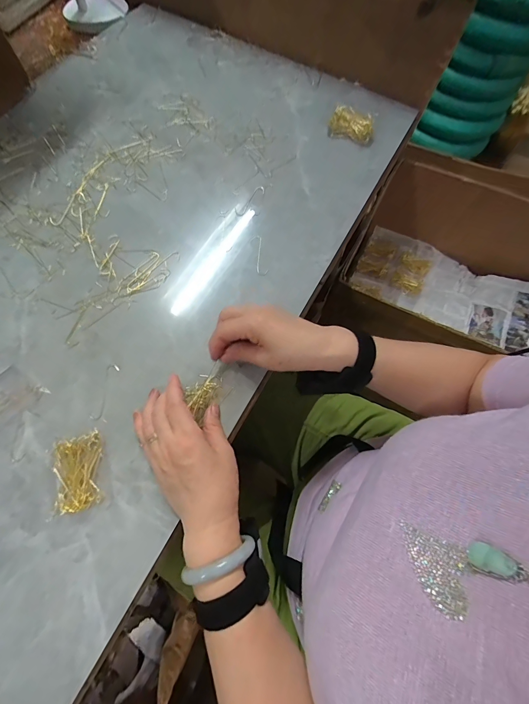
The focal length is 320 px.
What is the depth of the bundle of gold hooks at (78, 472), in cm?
32.2
